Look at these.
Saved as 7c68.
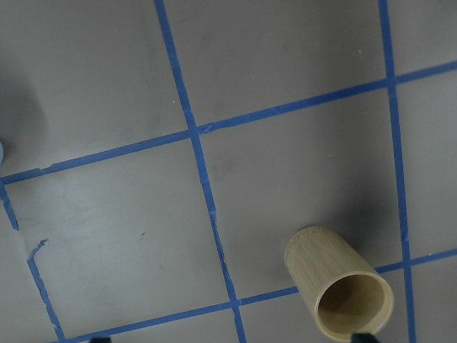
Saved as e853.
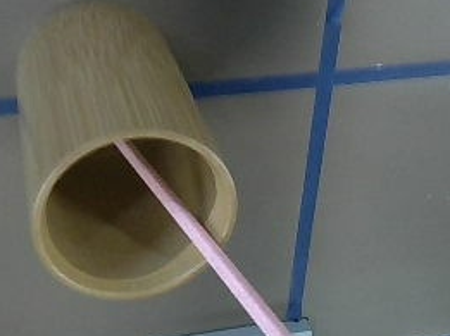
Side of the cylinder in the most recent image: left.
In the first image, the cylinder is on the right.
